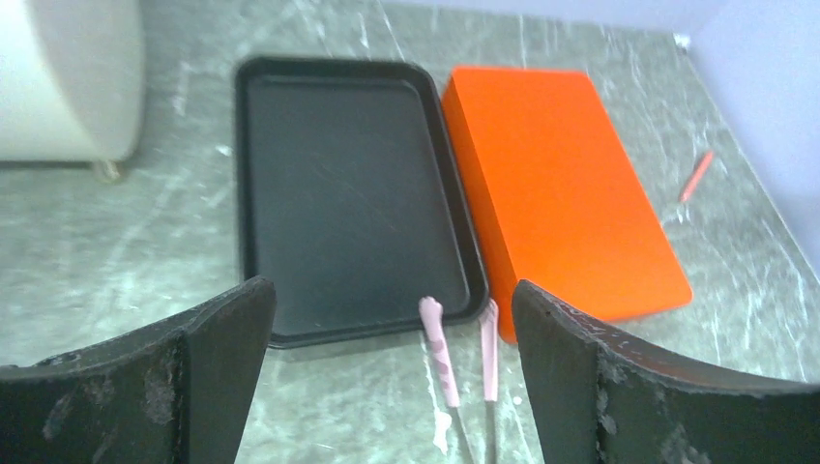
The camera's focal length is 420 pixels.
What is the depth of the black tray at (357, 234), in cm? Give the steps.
Physical size ≈ 23.8 cm
Opposite edges: (239, 207), (458, 177)
Apparent size = √((458 − 239)² + (207 − 177)²) = 221 px
Distance from the camera = focal length × physical size / apparent size = 420 × 23.8 / 221 = 45.2 cm
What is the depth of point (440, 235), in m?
0.468
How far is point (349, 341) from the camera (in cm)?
39.4
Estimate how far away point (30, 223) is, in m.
0.369
